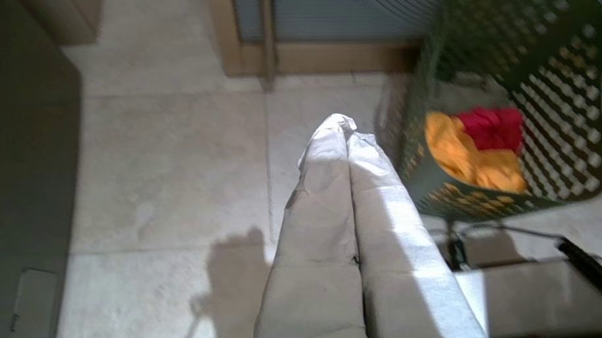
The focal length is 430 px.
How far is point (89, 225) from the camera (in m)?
0.895
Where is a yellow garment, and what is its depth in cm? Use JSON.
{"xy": [488, 169], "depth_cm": 78.2}
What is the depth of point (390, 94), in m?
1.011
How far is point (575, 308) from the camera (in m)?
0.610
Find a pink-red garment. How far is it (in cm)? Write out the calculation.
Pixel: (491, 124)
Opposite edges: (464, 130), (521, 130)
Apparent size = 521 - 464 = 57 px
Physical size ≈ 10.6 cm
Depth = focal length * physical size / apparent size = 430 * 10.6 / 57 = 80.0 cm
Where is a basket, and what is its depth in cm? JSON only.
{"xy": [520, 34], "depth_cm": 85.1}
